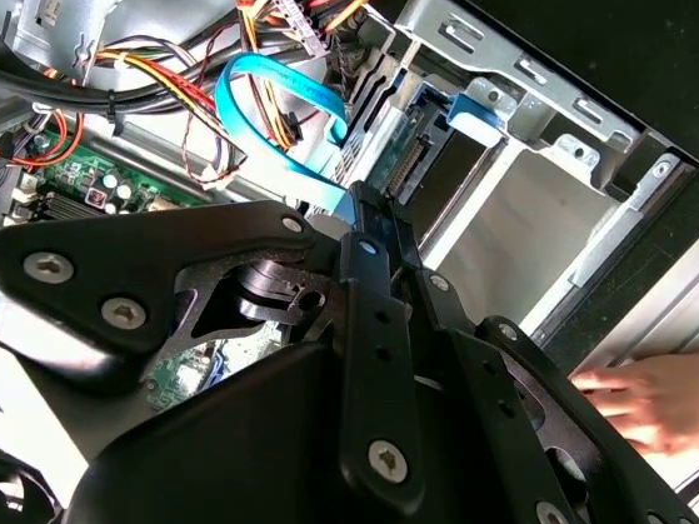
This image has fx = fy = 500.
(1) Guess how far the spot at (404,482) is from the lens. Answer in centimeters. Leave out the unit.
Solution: 6.4
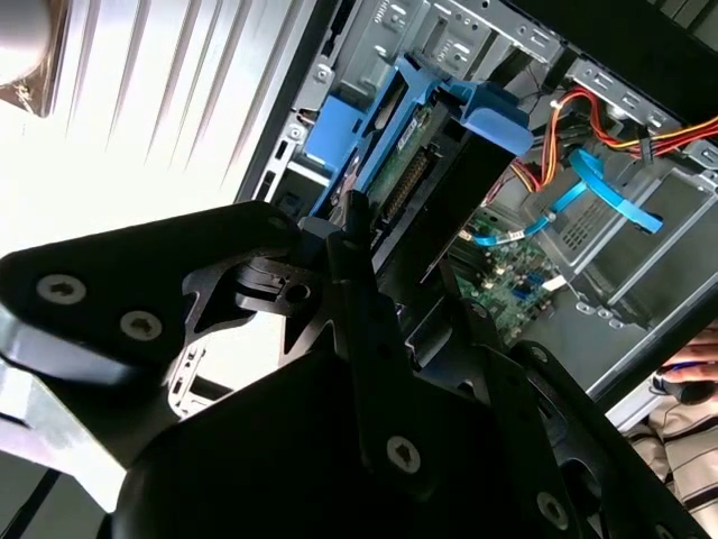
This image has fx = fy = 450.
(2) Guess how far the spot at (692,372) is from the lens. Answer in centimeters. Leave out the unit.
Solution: 52.3
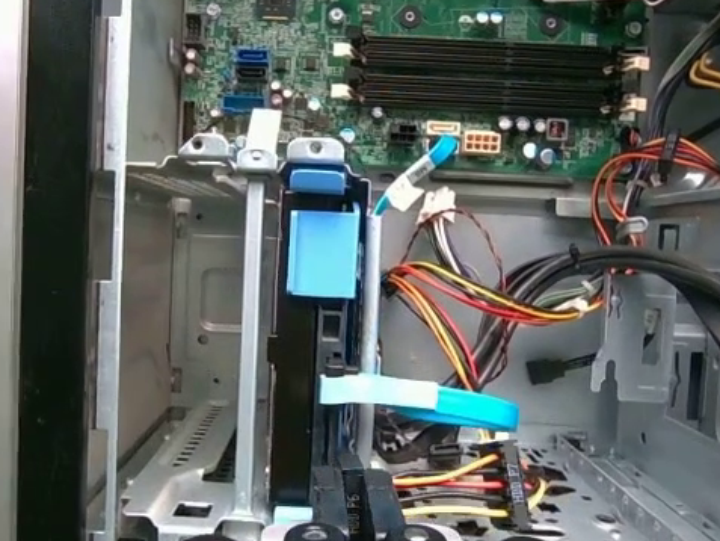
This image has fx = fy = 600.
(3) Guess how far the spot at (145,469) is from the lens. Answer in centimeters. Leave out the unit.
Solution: 22.3
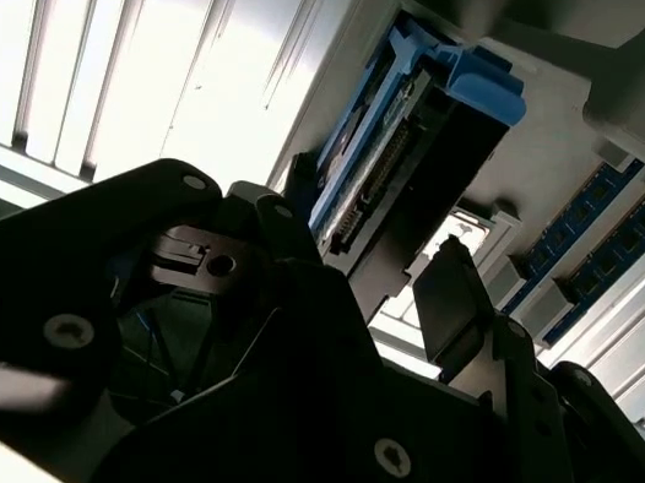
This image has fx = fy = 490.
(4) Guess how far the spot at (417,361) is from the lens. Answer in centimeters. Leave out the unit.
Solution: 34.9
